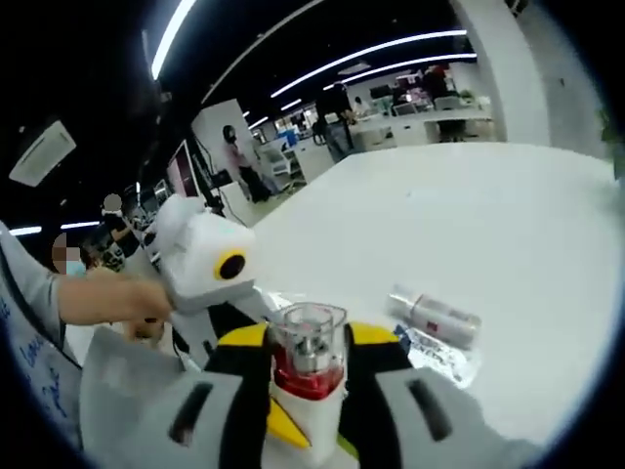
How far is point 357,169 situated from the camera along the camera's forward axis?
0.817 meters

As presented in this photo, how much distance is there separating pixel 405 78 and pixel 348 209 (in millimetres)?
4642

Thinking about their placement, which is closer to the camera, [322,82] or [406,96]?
[406,96]

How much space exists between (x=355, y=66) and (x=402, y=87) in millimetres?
1518

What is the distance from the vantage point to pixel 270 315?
17.2 centimetres

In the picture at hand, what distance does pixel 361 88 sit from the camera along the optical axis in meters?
4.225

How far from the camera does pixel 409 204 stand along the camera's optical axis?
43.6 centimetres

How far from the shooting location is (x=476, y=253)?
0.241 meters

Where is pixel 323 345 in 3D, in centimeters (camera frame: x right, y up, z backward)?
(0.6, -5.6, -9.2)

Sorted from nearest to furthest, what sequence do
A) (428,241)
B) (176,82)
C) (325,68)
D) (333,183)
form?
(428,241)
(333,183)
(176,82)
(325,68)

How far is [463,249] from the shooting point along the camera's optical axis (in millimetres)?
261

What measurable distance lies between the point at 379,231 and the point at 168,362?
19.85 inches

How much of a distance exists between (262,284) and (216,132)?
457.3 centimetres

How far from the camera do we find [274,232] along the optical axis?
1.936 ft

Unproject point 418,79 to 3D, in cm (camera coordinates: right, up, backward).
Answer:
(225.5, 322.2, -294.3)

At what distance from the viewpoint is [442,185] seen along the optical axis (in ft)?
1.482

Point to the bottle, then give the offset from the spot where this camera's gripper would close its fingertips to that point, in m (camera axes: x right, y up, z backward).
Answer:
[306, 352], offset (-0.014, -0.004, 0.038)

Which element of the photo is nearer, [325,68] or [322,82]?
[325,68]
